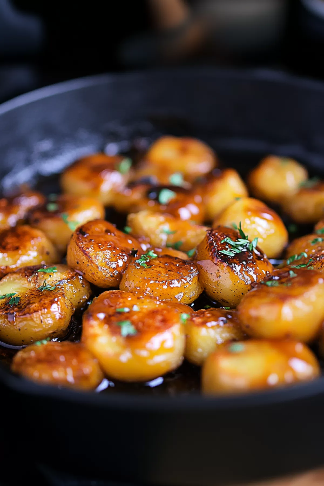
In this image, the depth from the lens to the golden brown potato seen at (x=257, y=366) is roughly 0.290 m.
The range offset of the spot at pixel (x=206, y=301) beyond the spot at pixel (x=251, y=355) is 0.073 m.
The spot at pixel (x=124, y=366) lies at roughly 0.314 m from the camera.
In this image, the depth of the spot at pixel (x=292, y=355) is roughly 0.295 m.
